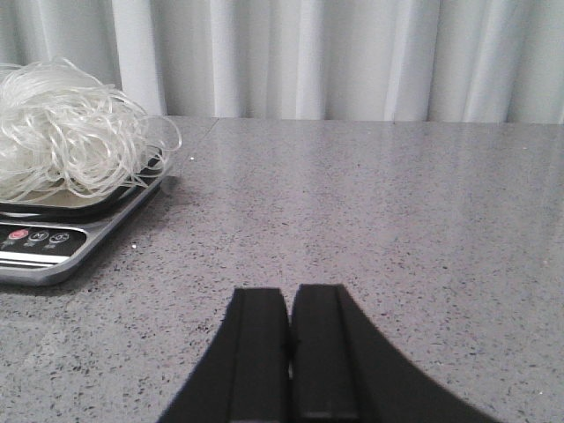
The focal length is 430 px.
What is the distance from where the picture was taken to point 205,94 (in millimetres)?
710

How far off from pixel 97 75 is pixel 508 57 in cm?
63.1

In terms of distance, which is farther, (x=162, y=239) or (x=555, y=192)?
(x=555, y=192)

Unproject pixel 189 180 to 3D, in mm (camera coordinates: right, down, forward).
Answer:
(-92, -22, 445)

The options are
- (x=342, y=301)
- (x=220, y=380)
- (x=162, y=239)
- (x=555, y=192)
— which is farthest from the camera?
(x=555, y=192)

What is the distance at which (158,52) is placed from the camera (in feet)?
2.164

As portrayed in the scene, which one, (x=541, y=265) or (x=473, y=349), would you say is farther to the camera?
(x=541, y=265)

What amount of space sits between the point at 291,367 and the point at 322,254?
0.235 metres

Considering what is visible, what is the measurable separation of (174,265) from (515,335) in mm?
214

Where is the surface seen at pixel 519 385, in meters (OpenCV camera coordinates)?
(0.116, 0.089, 0.211)

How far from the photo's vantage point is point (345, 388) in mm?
75

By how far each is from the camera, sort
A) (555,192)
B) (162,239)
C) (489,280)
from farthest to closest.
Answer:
1. (555,192)
2. (162,239)
3. (489,280)

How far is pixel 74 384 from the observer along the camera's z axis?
20.9 centimetres

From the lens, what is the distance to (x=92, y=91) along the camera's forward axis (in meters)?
0.338

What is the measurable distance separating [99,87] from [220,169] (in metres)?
0.161

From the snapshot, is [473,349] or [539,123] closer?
[473,349]

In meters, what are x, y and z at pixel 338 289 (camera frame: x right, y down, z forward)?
(0.014, 0.021, 0.105)

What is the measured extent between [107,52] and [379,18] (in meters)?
0.427

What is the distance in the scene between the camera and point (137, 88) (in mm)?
690

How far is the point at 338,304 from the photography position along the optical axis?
9.9 cm

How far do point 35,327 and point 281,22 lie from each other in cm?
55.5

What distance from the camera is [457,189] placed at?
43.1 centimetres

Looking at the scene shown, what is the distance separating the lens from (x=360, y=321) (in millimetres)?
90
